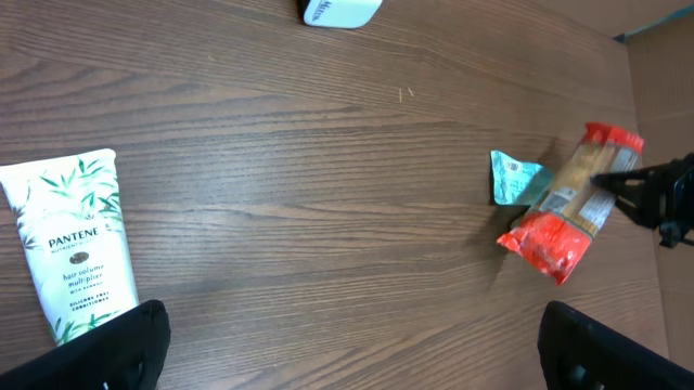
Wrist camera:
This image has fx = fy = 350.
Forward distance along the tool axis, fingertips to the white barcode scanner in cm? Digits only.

38.9

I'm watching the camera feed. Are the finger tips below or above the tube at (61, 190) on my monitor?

below

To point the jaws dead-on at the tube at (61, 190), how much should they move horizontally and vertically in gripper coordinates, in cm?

left 21.9, then down 4.1

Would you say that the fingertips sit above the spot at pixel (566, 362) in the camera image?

yes

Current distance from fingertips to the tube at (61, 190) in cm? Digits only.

28.1

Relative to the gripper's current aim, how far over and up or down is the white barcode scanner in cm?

right 0.6, then up 8.1

